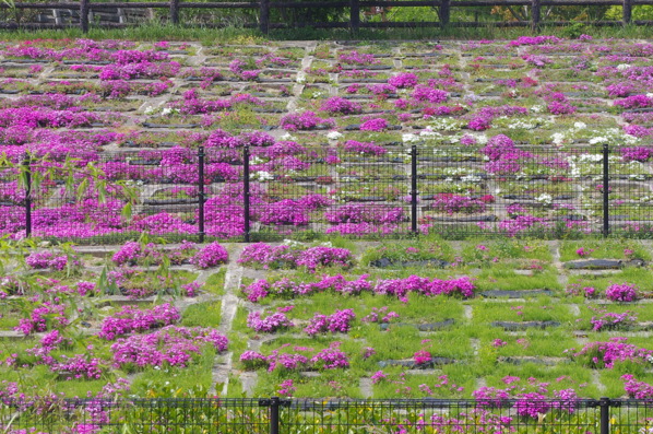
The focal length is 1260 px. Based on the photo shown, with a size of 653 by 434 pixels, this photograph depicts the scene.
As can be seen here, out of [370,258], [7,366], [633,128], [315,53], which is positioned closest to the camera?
[7,366]

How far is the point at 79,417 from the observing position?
10.1m

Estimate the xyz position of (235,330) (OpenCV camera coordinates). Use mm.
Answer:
(-1287, 1602, 17784)

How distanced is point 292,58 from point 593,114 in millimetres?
9430

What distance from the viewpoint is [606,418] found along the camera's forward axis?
11333mm

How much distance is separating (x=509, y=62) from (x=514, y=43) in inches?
95.2

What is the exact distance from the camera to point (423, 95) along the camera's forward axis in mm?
31036

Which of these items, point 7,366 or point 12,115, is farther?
point 12,115

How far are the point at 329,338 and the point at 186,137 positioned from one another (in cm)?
1096

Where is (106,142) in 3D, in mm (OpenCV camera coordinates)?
(-4755, -1604, 27272)

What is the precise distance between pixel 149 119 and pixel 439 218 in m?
9.52

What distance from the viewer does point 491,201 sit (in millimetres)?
23137

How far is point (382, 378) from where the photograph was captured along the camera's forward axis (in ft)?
52.4

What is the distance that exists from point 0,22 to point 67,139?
45.8 feet

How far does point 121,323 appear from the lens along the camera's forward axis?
17.8 metres

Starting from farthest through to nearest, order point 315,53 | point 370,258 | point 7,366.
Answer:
point 315,53 → point 370,258 → point 7,366

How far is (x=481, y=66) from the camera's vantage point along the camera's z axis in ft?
112

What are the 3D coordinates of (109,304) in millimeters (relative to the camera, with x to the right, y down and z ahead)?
(-3227, 1300, 18732)

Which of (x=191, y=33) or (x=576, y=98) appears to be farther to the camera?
(x=191, y=33)

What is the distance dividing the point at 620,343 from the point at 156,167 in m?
11.0

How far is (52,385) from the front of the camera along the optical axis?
15.1m

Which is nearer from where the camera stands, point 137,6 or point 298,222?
point 298,222

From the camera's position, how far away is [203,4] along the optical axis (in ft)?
127
